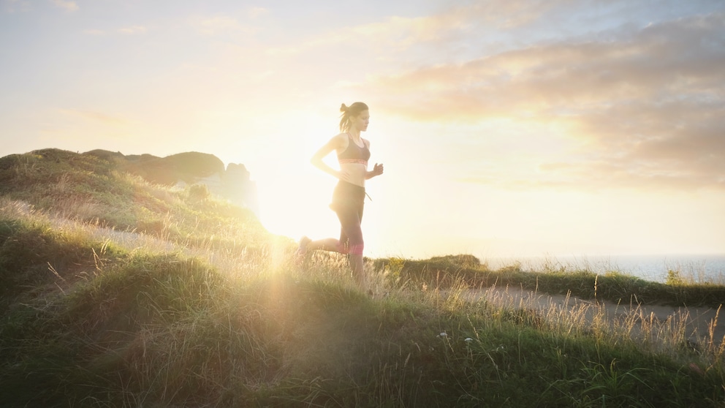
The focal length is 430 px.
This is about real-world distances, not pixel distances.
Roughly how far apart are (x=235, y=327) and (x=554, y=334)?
373cm

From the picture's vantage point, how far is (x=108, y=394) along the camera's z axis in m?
4.59

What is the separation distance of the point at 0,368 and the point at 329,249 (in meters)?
4.37

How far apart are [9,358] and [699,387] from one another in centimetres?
753

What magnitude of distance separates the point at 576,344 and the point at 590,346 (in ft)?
0.47

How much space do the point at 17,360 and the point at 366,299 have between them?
14.5 feet

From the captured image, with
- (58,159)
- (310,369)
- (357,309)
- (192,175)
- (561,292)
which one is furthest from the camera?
(192,175)

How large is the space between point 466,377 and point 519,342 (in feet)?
2.34

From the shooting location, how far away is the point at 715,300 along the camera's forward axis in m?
9.70

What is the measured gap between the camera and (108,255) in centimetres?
793

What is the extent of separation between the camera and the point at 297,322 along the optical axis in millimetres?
5523

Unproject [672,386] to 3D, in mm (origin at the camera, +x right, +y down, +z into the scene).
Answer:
(2691, 1582, 3756)

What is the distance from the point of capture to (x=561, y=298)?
1069 centimetres

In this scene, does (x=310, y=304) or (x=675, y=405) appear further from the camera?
(x=310, y=304)

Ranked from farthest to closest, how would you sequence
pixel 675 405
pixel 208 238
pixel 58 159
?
pixel 58 159 → pixel 208 238 → pixel 675 405

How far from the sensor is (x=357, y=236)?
6.53 m

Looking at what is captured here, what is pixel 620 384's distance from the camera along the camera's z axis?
12.5 ft

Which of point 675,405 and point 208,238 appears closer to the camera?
point 675,405

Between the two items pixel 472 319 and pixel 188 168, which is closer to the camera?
pixel 472 319

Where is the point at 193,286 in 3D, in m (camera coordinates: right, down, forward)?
(-2.46, 1.21, 6.30)

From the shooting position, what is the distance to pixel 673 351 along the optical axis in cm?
444

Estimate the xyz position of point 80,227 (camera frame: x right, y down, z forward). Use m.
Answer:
(-6.38, 0.52, 9.77)

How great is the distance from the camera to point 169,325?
5.54 meters
